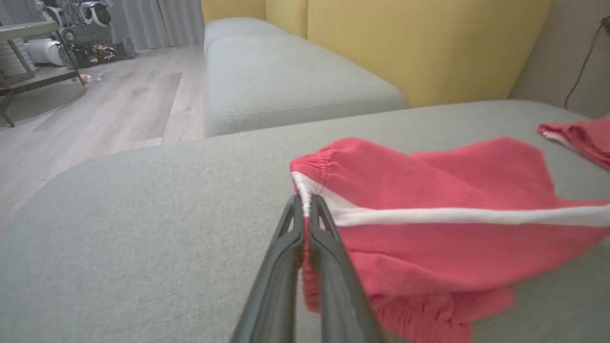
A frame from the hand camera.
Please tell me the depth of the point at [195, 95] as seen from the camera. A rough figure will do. 1556 millimetres
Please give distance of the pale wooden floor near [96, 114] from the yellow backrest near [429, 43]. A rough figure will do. 1718 millimetres
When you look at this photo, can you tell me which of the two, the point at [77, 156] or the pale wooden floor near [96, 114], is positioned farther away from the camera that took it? the pale wooden floor near [96, 114]
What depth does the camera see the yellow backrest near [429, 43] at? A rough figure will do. 611 millimetres
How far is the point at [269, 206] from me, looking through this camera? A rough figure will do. 242 millimetres
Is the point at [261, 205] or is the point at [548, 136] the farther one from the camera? the point at [548, 136]
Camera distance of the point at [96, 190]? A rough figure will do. 278 millimetres
